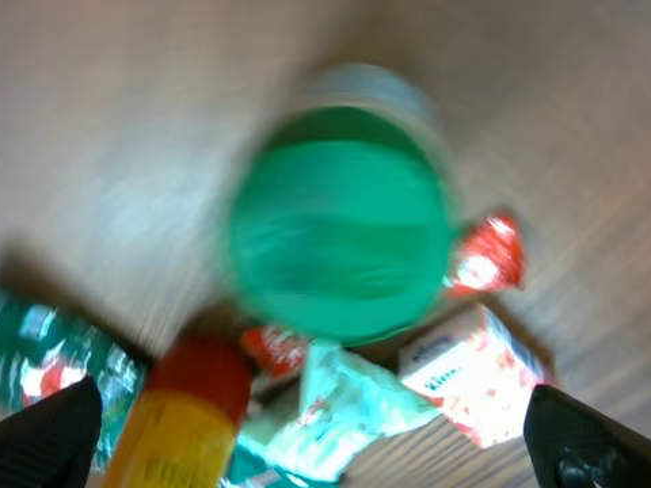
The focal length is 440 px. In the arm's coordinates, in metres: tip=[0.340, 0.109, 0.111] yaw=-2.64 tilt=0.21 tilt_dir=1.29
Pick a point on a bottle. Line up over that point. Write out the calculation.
Bottle: pixel (176, 442)
Spot straight below the gripper: (332, 294)
Gap right in the image ≈ -0.073 m
Gap up in the image ≈ -0.110 m
Image right, in the arm's axes = (cos(yaw), sin(yaw)) = (cos(-2.64), sin(-2.64)) = (-0.877, -0.481)
Image up, in the arm's axes = (-sin(yaw), cos(yaw)) = (0.481, -0.877)
Move = gap right × image right + gap up × image up = -0.073 × (-0.877, -0.481) + (-0.110) × (0.481, -0.877) = (0.011, 0.132) m
Goal = tip + move = (0.340, 0.109) + (0.011, 0.132) = (0.351, 0.241) m
Distance to move = √(0.011² + 0.132²) = 0.132 m
Lined up before moving (within 0.02 m)? 0.132 ≥ 0.02, so no
